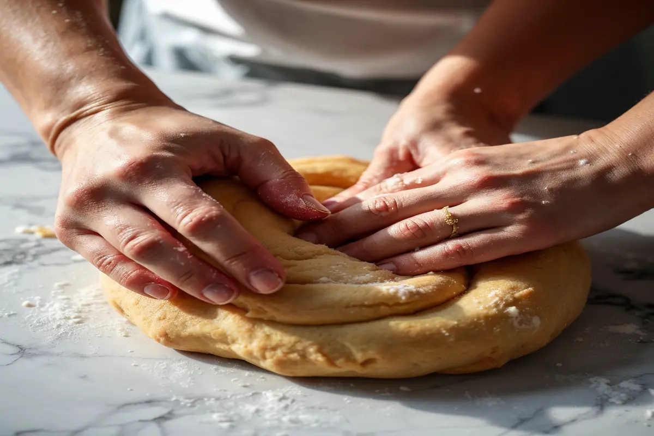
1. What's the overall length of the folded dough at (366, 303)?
26.0 centimetres
